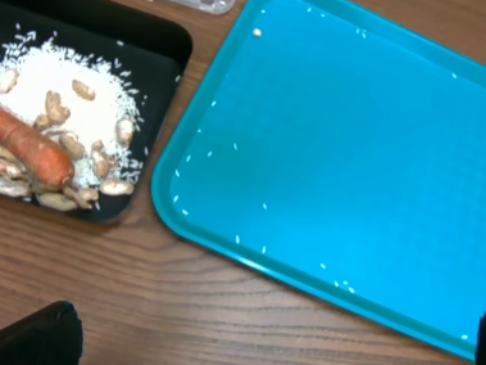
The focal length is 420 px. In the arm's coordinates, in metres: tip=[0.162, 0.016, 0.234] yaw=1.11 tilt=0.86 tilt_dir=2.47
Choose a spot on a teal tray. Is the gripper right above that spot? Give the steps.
Teal tray: at (375, 170)
Where the gripper would land: (205, 336)
Offset right in the image ≈ 0.148 m
Offset up in the image ≈ 0.148 m
Image right, in the arm's axes = (cos(yaw), sin(yaw)) = (cos(1.11), sin(1.11)) = (0.445, 0.896)
Image up, in the arm's axes = (-sin(yaw), cos(yaw)) = (-0.896, 0.445)
Move = offset right · image right + offset up · image up = 0.148 · (0.445, 0.896) + 0.148 · (-0.896, 0.445) = (-0.067, 0.198) m
New position = tip + move = (0.162, 0.016) + (-0.067, 0.198) = (0.095, 0.214) m
Length of the move = √((-0.067)² + 0.198²) = 0.209 m
Lined up (within 0.02 m)? 0.209 ≥ 0.02, so no
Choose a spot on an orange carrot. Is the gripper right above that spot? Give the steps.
Orange carrot: at (44, 157)
Where the gripper would land: (205, 336)
Offset right in the image ≈ -0.126 m
Offset up in the image ≈ 0.118 m
Image right, in the arm's axes = (cos(yaw), sin(yaw)) = (cos(1.11), sin(1.11)) = (0.445, 0.896)
Image up, in the arm's axes = (-sin(yaw), cos(yaw)) = (-0.896, 0.445)
Move = offset right · image right + offset up · image up = -0.126 · (0.445, 0.896) + 0.118 · (-0.896, 0.445) = (-0.162, -0.060) m
New position = tip + move = (0.162, 0.016) + (-0.162, -0.060) = (0.000, -0.044) m
Length of the move = √((-0.162)² + (-0.060)²) = 0.173 m
Lined up (within 0.02 m)? 0.173 ≥ 0.02, so no
